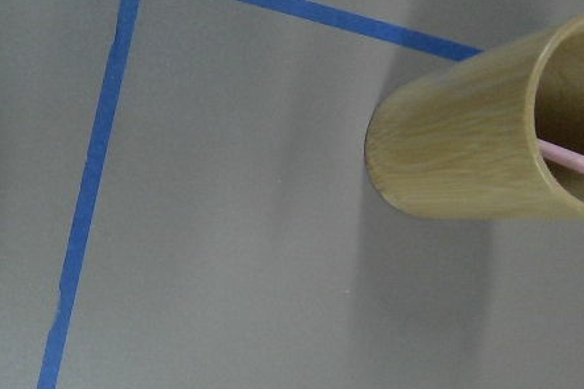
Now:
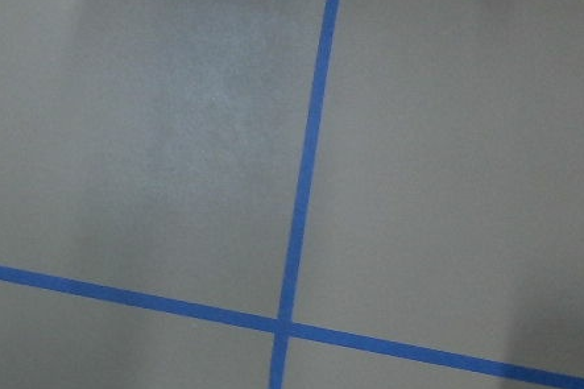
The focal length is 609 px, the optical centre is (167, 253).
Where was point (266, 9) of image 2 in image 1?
out of view
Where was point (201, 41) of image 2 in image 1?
out of view
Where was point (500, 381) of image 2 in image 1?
[394, 49]
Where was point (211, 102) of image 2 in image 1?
out of view
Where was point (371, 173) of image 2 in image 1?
out of view
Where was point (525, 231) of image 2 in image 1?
out of view
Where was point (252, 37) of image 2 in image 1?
out of view
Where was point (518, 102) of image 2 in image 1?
out of view
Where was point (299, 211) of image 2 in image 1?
out of view
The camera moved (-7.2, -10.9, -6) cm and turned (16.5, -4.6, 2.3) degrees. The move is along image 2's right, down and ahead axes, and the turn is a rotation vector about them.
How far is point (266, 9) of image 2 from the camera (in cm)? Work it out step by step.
In image 1: out of view, so can't triangulate
Estimated depth: about 47.9 cm
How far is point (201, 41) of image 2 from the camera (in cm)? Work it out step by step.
In image 1: out of view, so can't triangulate
Estimated depth: about 47.1 cm
